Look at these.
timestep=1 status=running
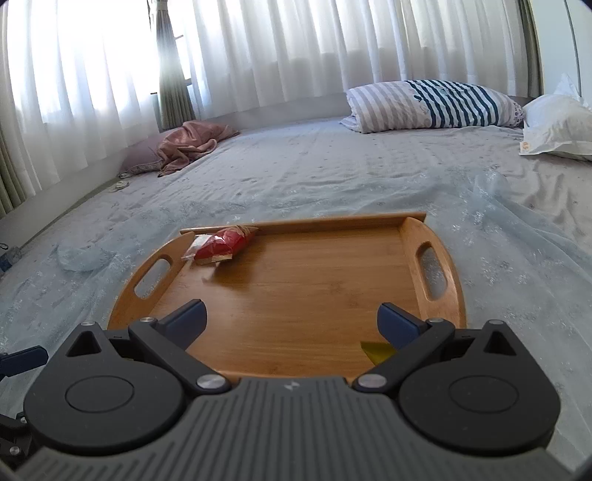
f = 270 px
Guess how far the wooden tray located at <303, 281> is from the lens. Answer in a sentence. The wooden tray located at <303, 281> sits 12 in from the camera.
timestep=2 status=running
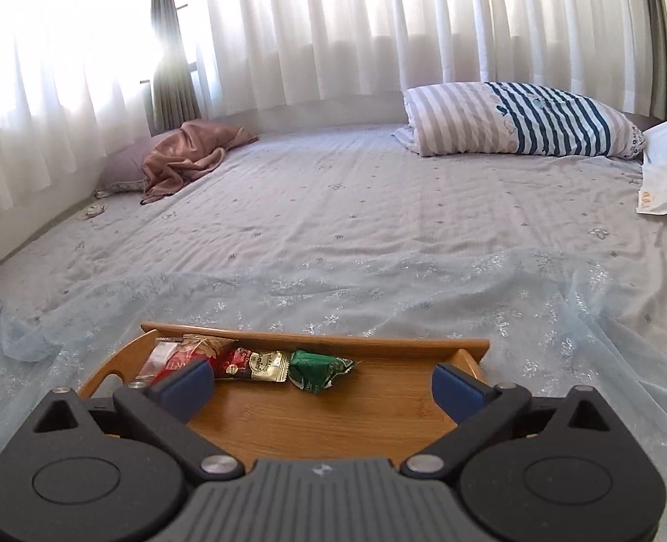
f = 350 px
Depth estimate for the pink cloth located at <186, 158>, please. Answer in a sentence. The range from the camera to the pink cloth located at <186, 158> is 42 in.
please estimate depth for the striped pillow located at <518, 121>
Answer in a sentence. In camera coordinates, the striped pillow located at <518, 121> has a depth of 36 in.
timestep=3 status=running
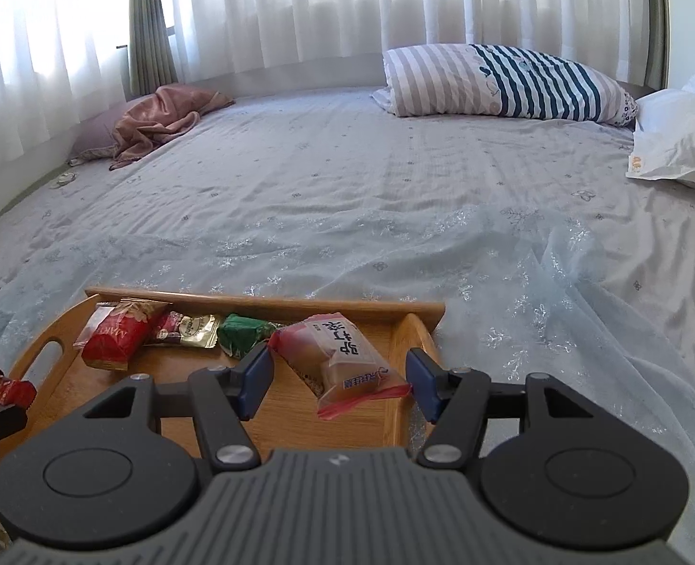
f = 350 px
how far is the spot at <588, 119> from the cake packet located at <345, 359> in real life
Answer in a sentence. The cake packet located at <345, 359> and the spot at <588, 119> are 46 in apart.
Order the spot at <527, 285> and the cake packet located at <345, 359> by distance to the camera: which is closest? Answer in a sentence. Between the spot at <527, 285> and the cake packet located at <345, 359>, the one closer to the camera is the cake packet located at <345, 359>.
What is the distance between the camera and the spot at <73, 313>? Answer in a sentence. The spot at <73, 313> appears at a camera distance of 11 in.
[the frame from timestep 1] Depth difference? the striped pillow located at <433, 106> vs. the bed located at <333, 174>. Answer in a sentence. The striped pillow located at <433, 106> is more remote from the camera than the bed located at <333, 174> by 14 in.
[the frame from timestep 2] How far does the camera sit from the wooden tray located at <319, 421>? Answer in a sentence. Along the camera's viewing axis, the wooden tray located at <319, 421> is 10 in out.
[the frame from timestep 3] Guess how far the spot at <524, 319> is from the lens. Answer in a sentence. The spot at <524, 319> has a depth from the camera of 11 in.
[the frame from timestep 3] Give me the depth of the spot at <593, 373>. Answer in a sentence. The range from the camera to the spot at <593, 373> is 8 in.
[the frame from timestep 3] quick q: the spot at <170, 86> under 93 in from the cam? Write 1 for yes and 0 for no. 1
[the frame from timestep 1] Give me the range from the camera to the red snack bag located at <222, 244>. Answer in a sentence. The distance between the lens and the red snack bag located at <222, 244> is 13 in.
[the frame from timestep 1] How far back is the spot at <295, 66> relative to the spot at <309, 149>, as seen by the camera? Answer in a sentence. Taking the spot at <309, 149> as the reference, the spot at <295, 66> is farther away by 20 in.
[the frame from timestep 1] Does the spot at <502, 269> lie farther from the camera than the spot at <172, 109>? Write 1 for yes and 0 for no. 0
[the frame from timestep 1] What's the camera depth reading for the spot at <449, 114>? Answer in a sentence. Relative to the camera, the spot at <449, 114> sits at a depth of 38 in.
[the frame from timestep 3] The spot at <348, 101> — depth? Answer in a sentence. The distance between the camera and the spot at <348, 101> comes out to 43 in.
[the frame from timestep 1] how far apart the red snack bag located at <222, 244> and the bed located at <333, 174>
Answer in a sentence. In the real scene, the red snack bag located at <222, 244> and the bed located at <333, 174> are separated by 14 in, point to point.
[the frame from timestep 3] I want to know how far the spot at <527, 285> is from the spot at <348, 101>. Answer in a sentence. Between the spot at <527, 285> and the spot at <348, 101>, the distance is 39 in.
